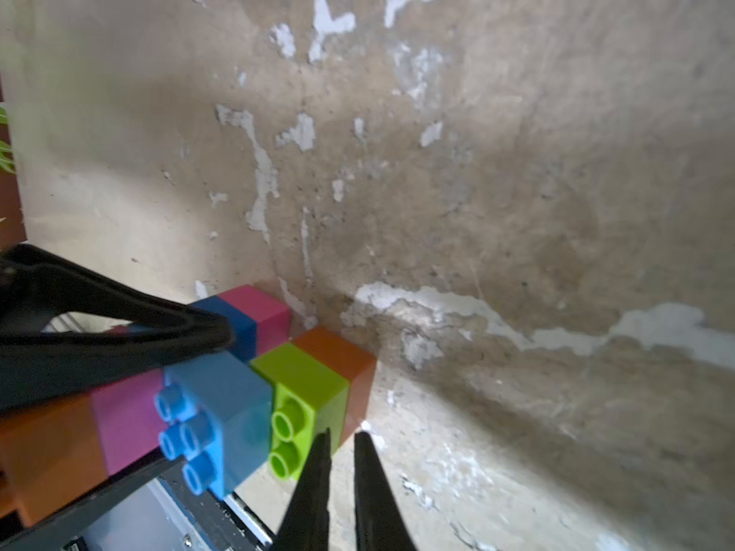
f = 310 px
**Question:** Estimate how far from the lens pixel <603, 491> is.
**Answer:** 3.7 inches.

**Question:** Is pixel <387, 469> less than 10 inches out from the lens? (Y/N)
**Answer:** Y.

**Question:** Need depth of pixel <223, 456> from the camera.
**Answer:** 3.5 inches.

